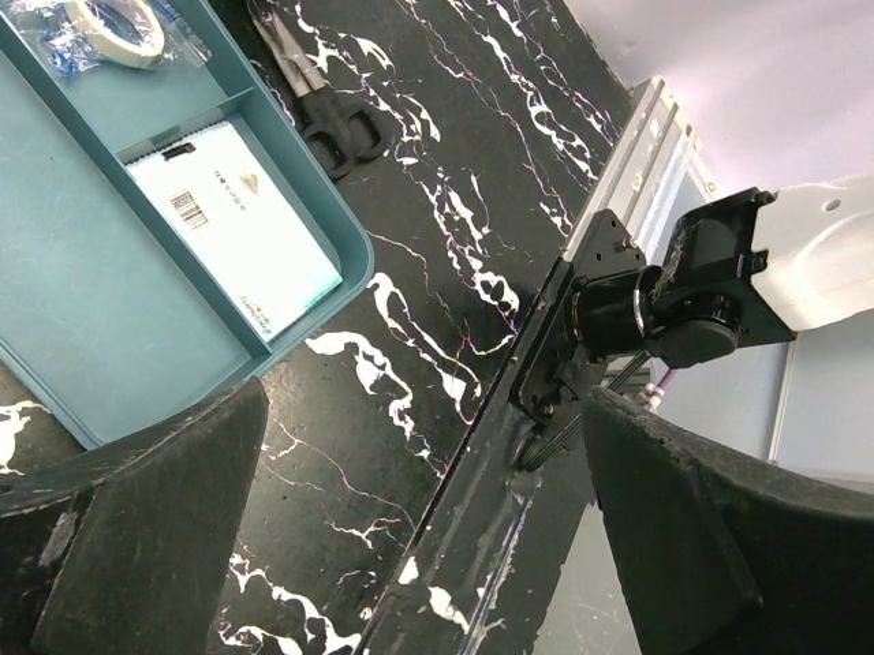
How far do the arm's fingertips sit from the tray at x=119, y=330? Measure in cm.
15 centimetres
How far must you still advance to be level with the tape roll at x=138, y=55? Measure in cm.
16 centimetres
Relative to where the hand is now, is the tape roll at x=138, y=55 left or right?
left
